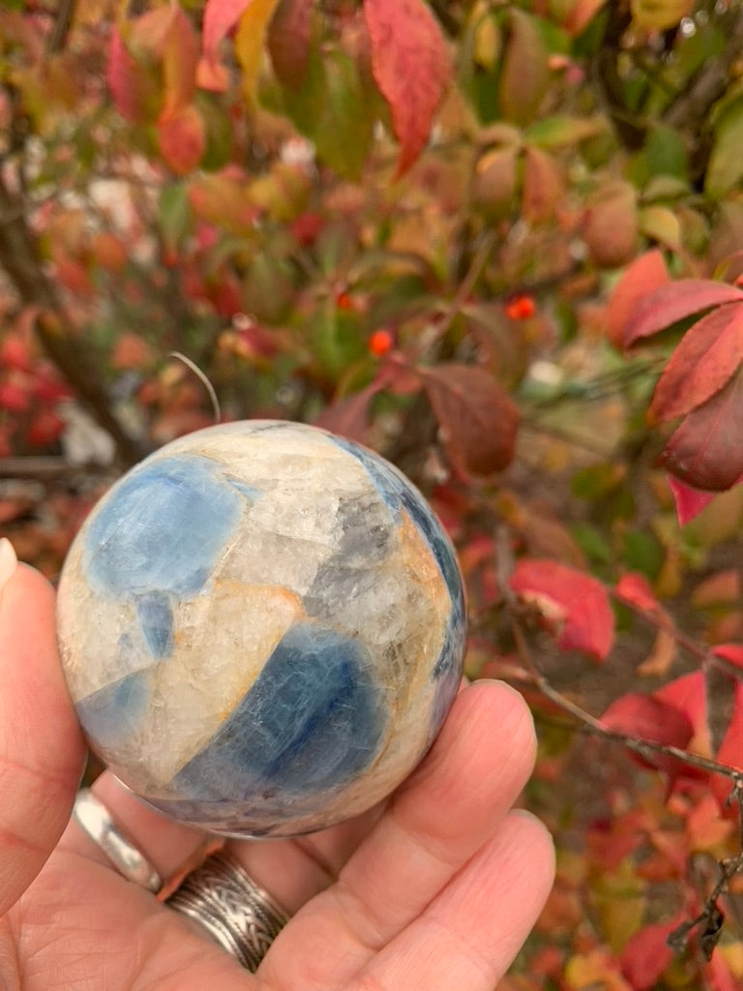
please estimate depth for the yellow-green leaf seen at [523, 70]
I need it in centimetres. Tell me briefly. The estimated depth of the yellow-green leaf seen at [523, 70] from the camera is 35.6 centimetres.
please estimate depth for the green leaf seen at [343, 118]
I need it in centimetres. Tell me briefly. The estimated depth of the green leaf seen at [343, 118] from the camera is 34.8 centimetres.
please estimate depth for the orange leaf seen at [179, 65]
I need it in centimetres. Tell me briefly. The estimated depth of the orange leaf seen at [179, 65] from the camera is 34.2 centimetres.
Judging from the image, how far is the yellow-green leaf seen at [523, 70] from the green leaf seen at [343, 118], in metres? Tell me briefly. Straight-line distance, the yellow-green leaf seen at [523, 70] to the green leaf seen at [343, 118]: 0.057 metres.
